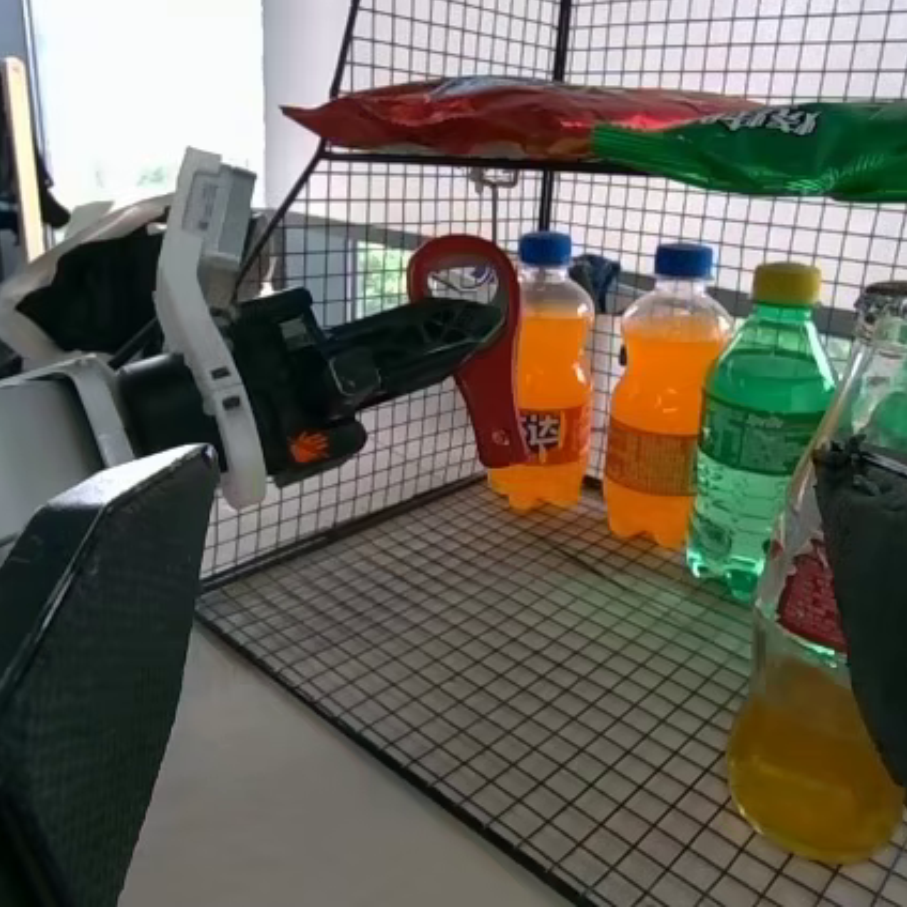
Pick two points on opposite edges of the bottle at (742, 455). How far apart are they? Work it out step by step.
Real size ≈ 15.7 cm
Endpoints: (696, 573), (817, 269)
Size in pixels = √((817 − 696)² + (573 − 269)²) = 327 px
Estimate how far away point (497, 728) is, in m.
0.318
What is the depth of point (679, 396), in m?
0.422
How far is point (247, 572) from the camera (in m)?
0.416
